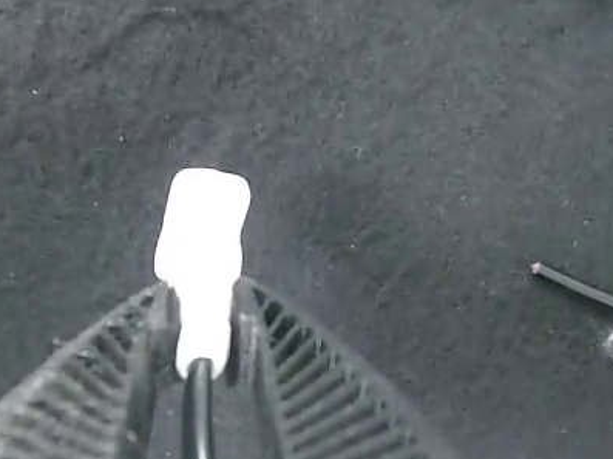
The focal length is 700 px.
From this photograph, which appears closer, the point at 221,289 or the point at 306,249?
the point at 221,289

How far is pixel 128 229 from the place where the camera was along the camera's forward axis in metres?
0.178

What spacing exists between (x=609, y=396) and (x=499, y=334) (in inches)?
1.25

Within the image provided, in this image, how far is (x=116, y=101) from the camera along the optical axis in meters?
0.180

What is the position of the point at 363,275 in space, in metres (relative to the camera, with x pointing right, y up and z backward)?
(0.015, -0.012, -0.184)

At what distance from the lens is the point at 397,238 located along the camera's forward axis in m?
0.185

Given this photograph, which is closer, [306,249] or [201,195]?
[201,195]

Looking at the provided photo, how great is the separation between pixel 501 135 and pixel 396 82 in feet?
0.101

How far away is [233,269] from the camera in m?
0.136

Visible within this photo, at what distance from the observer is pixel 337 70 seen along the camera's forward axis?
186mm

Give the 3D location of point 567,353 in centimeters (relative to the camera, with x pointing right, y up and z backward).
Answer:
(6.7, -3.2, -18.8)

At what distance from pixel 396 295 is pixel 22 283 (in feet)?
0.316

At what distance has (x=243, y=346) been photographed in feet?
0.401

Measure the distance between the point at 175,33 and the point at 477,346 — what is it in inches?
4.47

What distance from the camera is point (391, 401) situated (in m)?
0.099

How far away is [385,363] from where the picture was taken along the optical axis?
0.183 meters

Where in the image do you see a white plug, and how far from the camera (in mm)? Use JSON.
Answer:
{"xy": [204, 229], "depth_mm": 137}
